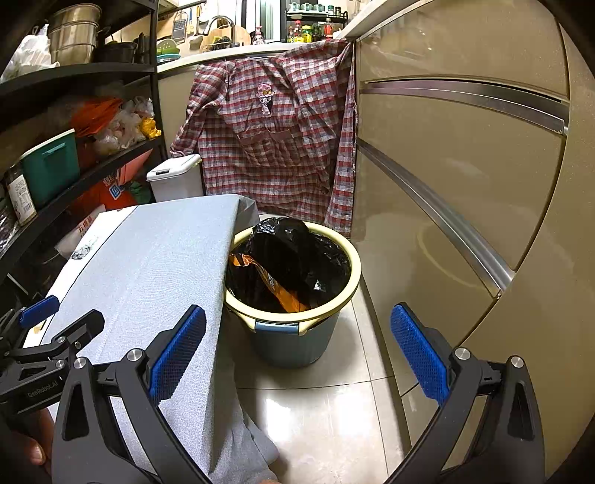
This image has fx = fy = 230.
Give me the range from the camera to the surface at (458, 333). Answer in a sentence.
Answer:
The estimated depth of the surface at (458, 333) from the camera is 22.8 centimeters.
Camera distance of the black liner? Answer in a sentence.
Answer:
The estimated depth of the black liner from the camera is 49.6 centimeters.
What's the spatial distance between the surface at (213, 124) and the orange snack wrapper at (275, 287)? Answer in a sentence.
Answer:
The distance from the surface at (213, 124) to the orange snack wrapper at (275, 287) is 81.9 centimeters.
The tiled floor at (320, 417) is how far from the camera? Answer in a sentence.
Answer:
The tiled floor at (320, 417) has a depth from the camera of 41.2 centimeters.
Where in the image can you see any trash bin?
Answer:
(294, 324)
